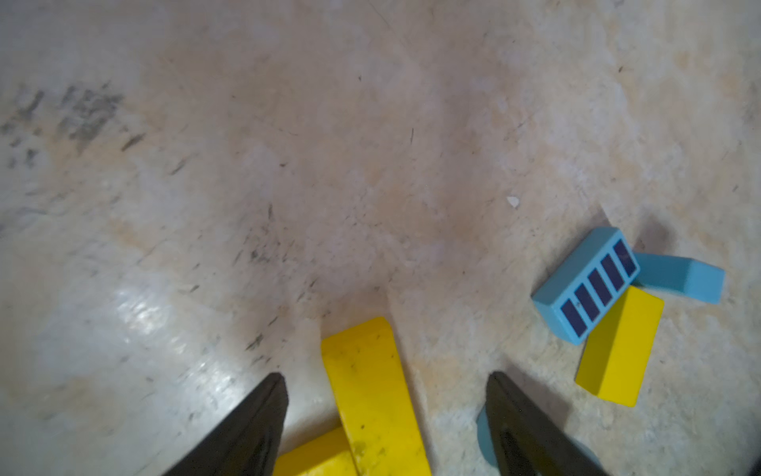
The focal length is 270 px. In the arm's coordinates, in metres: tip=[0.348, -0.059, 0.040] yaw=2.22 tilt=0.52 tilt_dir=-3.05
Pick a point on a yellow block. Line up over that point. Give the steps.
Yellow block: at (367, 354)
Where the gripper would land: (374, 365)
Error right in the picture: about -0.003 m
Error up in the picture: about 0.005 m
Picture right, in the arm's axes = (cos(yaw), sin(yaw)) = (cos(2.22), sin(2.22)) = (-0.605, 0.797)
Picture up, in the arm's axes = (-sin(yaw), cos(yaw)) = (-0.797, -0.605)
Move = error right * picture right + error up * picture up = -0.003 * (-0.605, 0.797) + 0.005 * (-0.797, -0.605) = (-0.002, -0.005) m
Goal = tip + move = (0.348, -0.059) + (-0.002, -0.005) = (0.346, -0.064) m
Length of the move = sqrt((-0.002)^2 + (-0.005)^2) = 0.005 m
Lined up already (within 0.02 m)? 0.005 < 0.02, so yes
